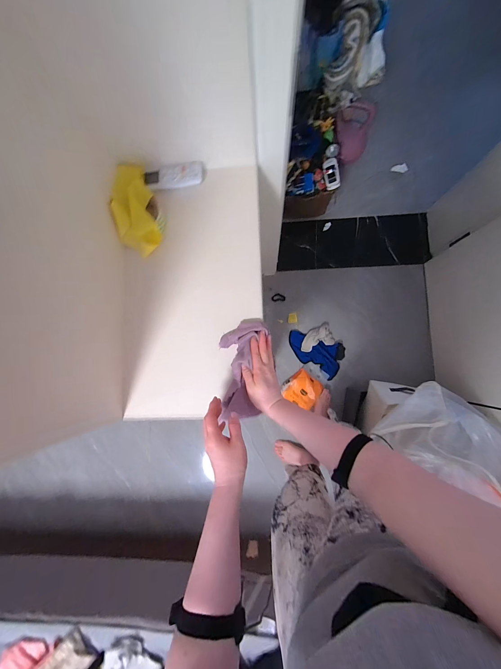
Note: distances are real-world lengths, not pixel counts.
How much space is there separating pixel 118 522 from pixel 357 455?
5.084ft

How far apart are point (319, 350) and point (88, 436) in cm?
133.1

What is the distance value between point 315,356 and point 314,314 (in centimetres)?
23.7

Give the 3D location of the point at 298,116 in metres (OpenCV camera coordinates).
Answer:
(0.216, -0.970, 1.144)

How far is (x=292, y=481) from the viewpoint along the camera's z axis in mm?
925

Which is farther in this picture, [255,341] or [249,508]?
[249,508]

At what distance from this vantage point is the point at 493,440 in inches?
34.75

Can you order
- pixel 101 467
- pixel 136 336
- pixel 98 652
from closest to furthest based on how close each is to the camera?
pixel 136 336 → pixel 98 652 → pixel 101 467

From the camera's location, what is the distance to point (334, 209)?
1.707 metres

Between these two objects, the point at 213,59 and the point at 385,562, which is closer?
the point at 385,562

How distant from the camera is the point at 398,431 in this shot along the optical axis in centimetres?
96.6

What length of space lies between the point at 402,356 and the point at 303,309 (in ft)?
1.834

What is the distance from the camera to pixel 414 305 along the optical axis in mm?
1362

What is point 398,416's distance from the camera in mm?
976

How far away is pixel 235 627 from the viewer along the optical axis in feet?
1.101

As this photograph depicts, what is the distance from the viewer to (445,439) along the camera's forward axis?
2.991 ft

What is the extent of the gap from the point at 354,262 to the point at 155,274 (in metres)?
1.194

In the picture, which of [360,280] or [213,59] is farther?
[360,280]

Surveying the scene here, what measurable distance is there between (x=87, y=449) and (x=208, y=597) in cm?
137.5

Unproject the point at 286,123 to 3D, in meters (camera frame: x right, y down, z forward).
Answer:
(0.074, -0.429, 0.522)

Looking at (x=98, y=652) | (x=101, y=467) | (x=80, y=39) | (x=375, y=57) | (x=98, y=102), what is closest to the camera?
(x=80, y=39)

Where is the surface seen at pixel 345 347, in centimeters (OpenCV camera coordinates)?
(50.9, 6.9, 138.0)

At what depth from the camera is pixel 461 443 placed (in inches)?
35.78
